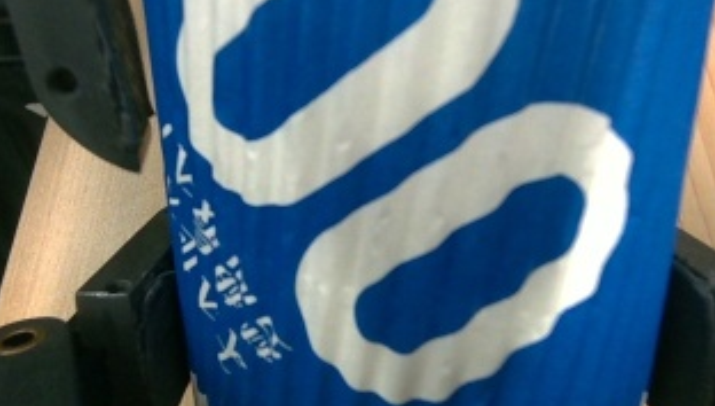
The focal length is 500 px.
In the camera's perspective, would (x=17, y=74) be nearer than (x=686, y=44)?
No

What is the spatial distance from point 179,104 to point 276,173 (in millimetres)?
14

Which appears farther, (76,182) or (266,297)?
(76,182)

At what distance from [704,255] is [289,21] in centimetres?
6.6

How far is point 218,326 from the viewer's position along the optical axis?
0.063m

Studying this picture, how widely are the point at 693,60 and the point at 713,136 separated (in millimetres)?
170

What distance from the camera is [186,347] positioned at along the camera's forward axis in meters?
0.072

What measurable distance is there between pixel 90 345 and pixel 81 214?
0.348 ft

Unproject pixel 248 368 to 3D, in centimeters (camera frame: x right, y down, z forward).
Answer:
(-1.4, 2.1, 6.2)

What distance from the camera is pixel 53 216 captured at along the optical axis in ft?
0.514

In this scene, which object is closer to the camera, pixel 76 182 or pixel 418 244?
pixel 418 244

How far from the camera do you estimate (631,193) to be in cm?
5.0

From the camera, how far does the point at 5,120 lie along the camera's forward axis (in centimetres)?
24.1

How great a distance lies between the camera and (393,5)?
45mm

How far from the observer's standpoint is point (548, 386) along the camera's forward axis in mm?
57

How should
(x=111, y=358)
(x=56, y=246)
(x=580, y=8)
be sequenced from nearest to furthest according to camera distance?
(x=580, y=8) < (x=111, y=358) < (x=56, y=246)

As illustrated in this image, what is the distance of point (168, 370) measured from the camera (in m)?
0.073

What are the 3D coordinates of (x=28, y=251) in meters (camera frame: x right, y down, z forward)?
(-0.101, 0.015, 0.152)

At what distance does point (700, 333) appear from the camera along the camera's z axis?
65 mm

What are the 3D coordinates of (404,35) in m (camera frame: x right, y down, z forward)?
(0.004, -0.015, 0.045)

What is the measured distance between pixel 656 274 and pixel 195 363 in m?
0.059

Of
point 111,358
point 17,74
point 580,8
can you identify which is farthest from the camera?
point 17,74

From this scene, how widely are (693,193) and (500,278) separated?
16.0 cm
